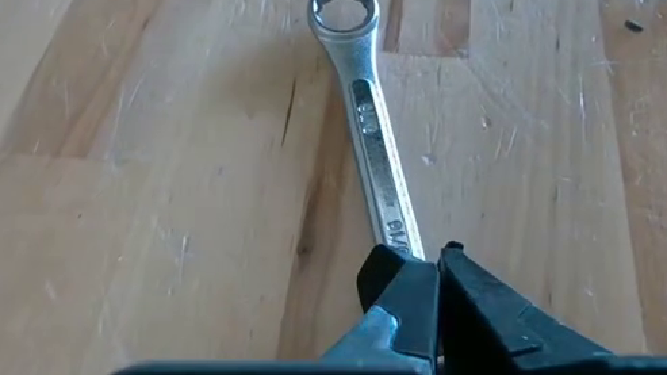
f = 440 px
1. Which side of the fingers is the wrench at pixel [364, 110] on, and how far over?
1.8 centimeters to the left
